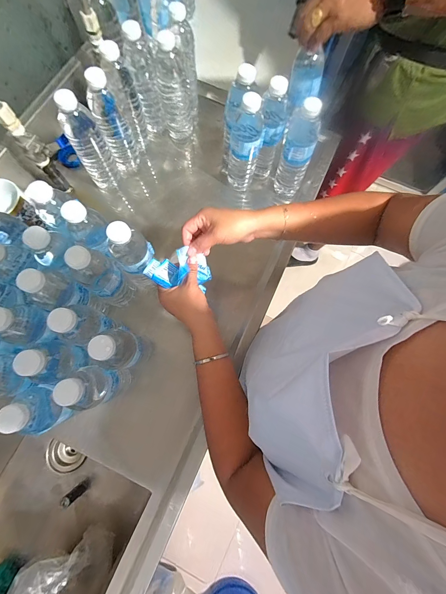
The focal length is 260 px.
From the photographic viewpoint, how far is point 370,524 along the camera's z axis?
16.6cm

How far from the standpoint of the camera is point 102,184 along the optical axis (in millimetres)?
590

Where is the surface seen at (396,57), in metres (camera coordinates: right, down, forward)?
(0.402, -0.553, 0.597)

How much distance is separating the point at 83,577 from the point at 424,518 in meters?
0.774

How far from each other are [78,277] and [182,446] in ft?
1.148

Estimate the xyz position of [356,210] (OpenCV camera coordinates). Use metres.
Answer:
(0.201, -0.130, 0.389)

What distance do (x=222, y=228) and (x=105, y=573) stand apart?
2.772ft

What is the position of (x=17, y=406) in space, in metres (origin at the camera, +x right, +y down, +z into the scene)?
(-0.244, 0.129, 0.306)

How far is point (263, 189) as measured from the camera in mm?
630

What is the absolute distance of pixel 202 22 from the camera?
0.770 meters

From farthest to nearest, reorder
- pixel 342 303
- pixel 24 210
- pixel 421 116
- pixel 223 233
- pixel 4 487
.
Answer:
pixel 4 487, pixel 421 116, pixel 24 210, pixel 223 233, pixel 342 303

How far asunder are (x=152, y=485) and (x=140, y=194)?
0.632m

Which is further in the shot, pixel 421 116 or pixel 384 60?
pixel 421 116

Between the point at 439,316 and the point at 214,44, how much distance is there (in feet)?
3.192

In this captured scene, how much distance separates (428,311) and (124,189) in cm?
65.2

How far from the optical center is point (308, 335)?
0.295 m

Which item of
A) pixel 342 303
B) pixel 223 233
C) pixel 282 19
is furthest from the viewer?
pixel 282 19

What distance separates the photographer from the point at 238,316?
0.697 metres

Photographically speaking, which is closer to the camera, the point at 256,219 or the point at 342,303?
the point at 342,303

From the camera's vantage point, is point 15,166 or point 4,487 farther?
point 4,487

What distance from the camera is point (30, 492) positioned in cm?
78.4

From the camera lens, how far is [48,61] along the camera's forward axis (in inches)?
23.42

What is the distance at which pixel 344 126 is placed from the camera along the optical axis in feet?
2.465
